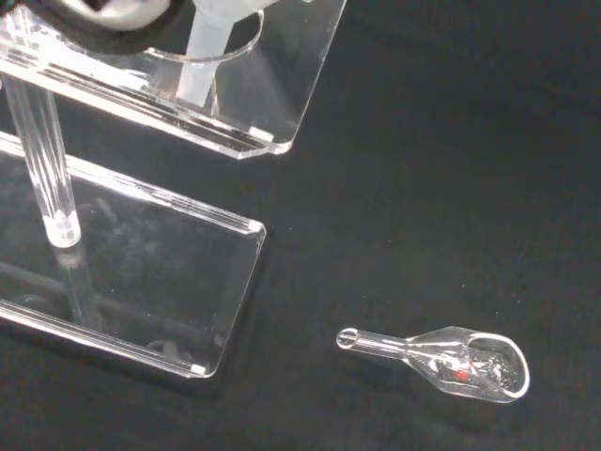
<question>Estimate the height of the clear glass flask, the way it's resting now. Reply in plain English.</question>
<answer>As it sits, the clear glass flask is 22 mm tall.</answer>
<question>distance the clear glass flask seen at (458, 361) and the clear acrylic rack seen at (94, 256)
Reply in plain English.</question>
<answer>The clear acrylic rack seen at (94, 256) lies at a distance from the clear glass flask seen at (458, 361) of about 204 mm.</answer>
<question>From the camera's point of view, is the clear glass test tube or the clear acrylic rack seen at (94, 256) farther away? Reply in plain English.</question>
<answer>Between the clear glass test tube and the clear acrylic rack seen at (94, 256), the one that lies farther from the camera is the clear acrylic rack.</answer>
